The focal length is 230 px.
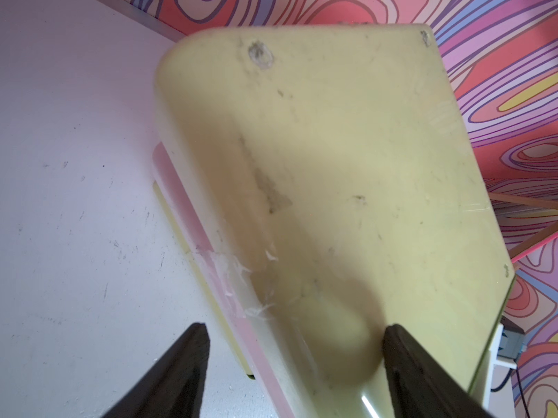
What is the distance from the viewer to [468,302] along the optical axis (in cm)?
13.3

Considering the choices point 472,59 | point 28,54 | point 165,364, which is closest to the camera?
point 165,364

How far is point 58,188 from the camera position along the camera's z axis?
24.2 centimetres

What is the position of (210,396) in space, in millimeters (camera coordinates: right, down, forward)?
(-73, 190, 264)

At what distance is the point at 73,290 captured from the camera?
0.234m

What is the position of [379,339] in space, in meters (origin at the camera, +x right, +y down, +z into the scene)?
(0.042, 0.050, 0.094)

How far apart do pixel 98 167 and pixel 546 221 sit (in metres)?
1.019

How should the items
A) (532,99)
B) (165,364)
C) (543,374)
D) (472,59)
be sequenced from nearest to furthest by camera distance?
(165,364) → (472,59) → (532,99) → (543,374)

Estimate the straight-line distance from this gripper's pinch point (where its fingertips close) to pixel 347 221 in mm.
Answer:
49

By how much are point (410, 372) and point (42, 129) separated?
0.339 meters

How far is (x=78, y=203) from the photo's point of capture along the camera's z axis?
0.807 feet

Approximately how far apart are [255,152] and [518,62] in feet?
1.469

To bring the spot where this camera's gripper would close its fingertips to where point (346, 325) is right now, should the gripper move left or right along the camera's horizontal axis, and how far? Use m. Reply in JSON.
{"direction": "right", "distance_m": 0.017}

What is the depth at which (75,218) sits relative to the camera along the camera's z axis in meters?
0.243

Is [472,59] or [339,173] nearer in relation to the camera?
[339,173]

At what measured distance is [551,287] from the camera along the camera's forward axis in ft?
1.851

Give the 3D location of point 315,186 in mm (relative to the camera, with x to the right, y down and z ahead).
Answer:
(15, -8, 92)

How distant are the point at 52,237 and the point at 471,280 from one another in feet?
1.122

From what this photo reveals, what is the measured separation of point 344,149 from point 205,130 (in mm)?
58

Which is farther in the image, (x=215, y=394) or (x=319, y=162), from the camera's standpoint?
(x=215, y=394)

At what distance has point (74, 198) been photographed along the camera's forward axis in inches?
9.64

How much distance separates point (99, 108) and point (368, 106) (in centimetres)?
28.5

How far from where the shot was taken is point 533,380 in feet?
1.831

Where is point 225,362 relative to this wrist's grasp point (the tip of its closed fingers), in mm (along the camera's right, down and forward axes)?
(-68, 115, 181)

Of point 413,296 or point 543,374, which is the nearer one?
point 413,296

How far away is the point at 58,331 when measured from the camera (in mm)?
225

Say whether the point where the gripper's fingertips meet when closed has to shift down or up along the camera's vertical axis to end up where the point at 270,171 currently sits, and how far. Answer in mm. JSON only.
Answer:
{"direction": "up", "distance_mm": 62}
